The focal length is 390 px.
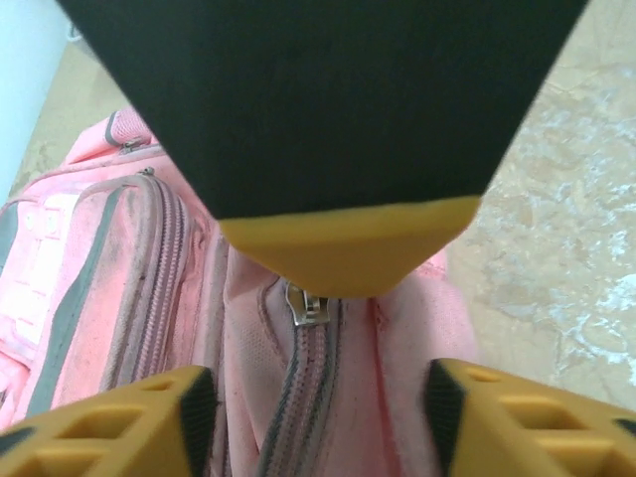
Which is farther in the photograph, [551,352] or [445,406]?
[551,352]

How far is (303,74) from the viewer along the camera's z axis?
37 millimetres

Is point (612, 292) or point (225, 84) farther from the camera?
point (612, 292)

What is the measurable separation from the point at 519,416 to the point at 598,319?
0.426 ft

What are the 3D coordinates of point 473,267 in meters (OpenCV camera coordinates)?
(0.082, 0.015, 0.201)

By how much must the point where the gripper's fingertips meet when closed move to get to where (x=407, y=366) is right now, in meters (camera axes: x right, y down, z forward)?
(0.022, -0.002, 0.007)

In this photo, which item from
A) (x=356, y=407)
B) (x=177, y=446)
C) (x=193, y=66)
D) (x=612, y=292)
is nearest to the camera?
(x=193, y=66)

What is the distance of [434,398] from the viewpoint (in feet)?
0.29

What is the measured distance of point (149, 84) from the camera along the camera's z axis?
0.127ft

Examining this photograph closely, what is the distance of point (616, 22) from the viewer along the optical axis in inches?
8.23

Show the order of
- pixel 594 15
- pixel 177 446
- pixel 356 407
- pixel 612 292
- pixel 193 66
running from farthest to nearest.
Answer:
pixel 594 15 → pixel 612 292 → pixel 356 407 → pixel 177 446 → pixel 193 66

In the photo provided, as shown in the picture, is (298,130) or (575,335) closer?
(298,130)

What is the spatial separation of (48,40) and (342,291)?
77.7 centimetres

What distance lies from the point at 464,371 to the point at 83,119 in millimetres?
554

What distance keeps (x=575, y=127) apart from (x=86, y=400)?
23.7 centimetres

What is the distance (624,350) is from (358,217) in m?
0.18

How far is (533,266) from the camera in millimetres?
188

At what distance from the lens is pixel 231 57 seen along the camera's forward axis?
3.6 cm

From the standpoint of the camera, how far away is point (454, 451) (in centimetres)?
7.8

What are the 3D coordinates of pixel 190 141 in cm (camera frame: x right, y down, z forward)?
(-1.3, -1.0, 4.2)

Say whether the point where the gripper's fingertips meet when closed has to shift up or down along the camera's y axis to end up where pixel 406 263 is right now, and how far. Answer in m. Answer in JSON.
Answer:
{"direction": "up", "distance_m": 0.031}

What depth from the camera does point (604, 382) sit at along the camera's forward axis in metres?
0.16

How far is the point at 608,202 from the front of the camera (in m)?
0.18

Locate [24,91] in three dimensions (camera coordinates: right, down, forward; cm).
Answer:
(-43.9, -22.2, 58.4)

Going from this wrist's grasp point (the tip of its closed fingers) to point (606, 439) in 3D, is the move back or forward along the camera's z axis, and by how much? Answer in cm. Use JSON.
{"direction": "back", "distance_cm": 3.6}

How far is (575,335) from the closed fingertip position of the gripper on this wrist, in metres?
0.14

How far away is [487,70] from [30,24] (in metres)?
0.80
